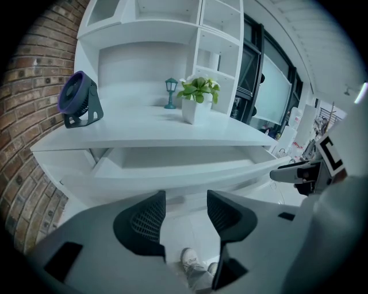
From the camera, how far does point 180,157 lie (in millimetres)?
316

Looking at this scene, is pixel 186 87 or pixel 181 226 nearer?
pixel 181 226

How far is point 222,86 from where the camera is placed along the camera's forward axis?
521 millimetres

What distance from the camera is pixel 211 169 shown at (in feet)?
0.899

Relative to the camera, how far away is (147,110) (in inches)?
15.79

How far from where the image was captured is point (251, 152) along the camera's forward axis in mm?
356

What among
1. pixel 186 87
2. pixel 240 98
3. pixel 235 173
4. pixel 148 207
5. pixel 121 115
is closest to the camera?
pixel 148 207

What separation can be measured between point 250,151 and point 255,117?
159.7cm

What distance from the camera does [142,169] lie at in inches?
9.58

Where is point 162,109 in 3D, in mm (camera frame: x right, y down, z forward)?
(-132, -233, 478)

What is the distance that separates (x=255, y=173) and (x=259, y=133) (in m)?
0.259

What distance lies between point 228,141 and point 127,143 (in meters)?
0.204

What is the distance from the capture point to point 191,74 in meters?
0.383

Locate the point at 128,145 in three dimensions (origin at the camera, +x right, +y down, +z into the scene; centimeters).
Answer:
(-10.2, -0.5, 14.0)

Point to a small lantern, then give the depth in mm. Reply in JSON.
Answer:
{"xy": [170, 94], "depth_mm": 478}

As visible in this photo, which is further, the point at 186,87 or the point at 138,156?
the point at 138,156

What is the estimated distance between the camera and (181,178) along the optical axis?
0.107 m

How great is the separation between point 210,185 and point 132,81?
823mm
